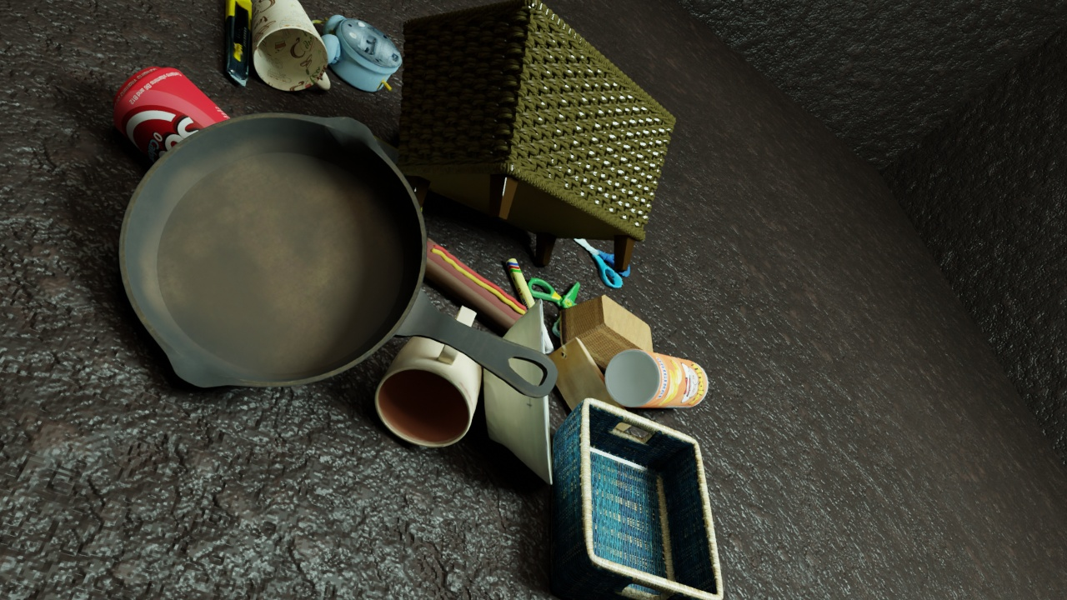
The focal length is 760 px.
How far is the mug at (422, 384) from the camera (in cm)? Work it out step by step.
Edge pixels: (452, 348), (406, 441)
Actual span across the view ≈ 9.3 cm
Span in pixels = √((452 - 406)² + (441 - 348)²) = 104 px
Depth = focal length · actual span / span in pixels = 760 · 9.3 / 104 = 68.0 cm
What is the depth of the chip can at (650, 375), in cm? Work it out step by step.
Edge pixels: (604, 379), (708, 379)
Actual span across the view ≈ 12.1 cm
Span in pixels = 708 - 604 = 104 px
Depth = focal length · actual span / span in pixels = 760 · 12.1 / 104 = 88.4 cm
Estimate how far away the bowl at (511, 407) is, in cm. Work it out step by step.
Edge pixels: (539, 300), (538, 475)
Actual span across the view ≈ 16.8 cm
Span in pixels = √((539 - 538)² + (475 - 300)²) = 175 px
Depth = focal length · actual span / span in pixels = 760 · 16.8 / 175 = 73.0 cm
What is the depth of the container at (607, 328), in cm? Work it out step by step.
Edge pixels: (563, 342), (635, 315)
Actual span across the view ≈ 9.4 cm
Span in pixels = √((635 - 563)² + (342 - 315)²) = 77 px
Depth = focal length · actual span / span in pixels = 760 · 9.4 / 77 = 92.8 cm
